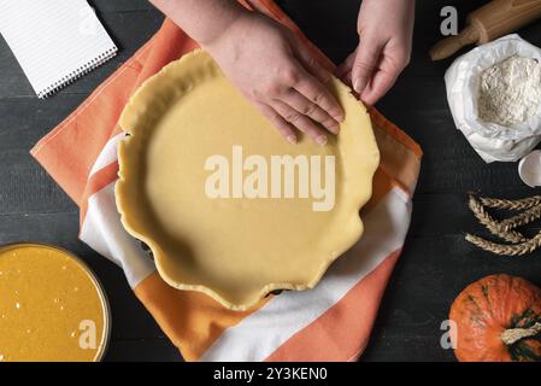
1. I want to know how far pixel [52, 291] is from the camera. (Unit: centimetres) Reply in plain English.
Pixel [52, 291] sits about 102.0 cm away.
2. the depth at the raw pie dough at [233, 224] in centimetres? Reply in plain English.
Looks like 104.5 cm.
3. i need the depth for the wheat stalk at [494, 223]
(Unit: centimetres) Reply in plain English.
The depth is 109.4 cm.
4. Checking: how far is pixel [35, 110] from my camera right now in centimetres? Reply in plain English.
Close to 111.1 cm.
5. From the camera, how far is the spiral binding in centimetres? Reply in plain English.
Depth: 110.4 cm.
6. Estimate how far from the lens pixel [377, 272] is. (Unit: centimetres) Reply in plain English.
The depth is 108.2 cm.
7. What depth does the camera see pixel [494, 268] at in centimetres? Reply in plain English.
110.9 cm from the camera.
